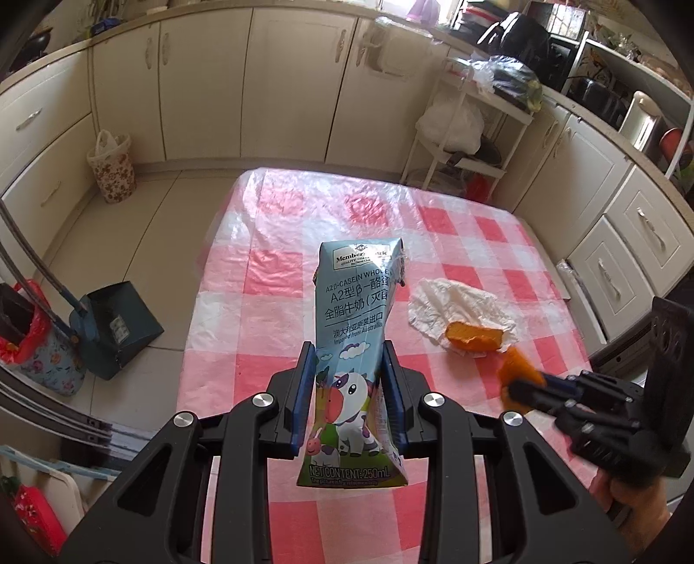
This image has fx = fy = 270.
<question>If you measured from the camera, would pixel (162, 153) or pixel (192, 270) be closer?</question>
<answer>Pixel (192, 270)</answer>
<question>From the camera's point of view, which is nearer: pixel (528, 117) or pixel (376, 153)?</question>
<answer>Pixel (528, 117)</answer>
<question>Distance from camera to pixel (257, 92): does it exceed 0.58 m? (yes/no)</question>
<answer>Yes</answer>
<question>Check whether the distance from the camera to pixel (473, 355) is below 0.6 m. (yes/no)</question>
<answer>Yes</answer>
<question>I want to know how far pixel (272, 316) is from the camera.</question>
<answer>0.222 m</answer>
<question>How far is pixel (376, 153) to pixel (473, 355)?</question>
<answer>1.034 m</answer>
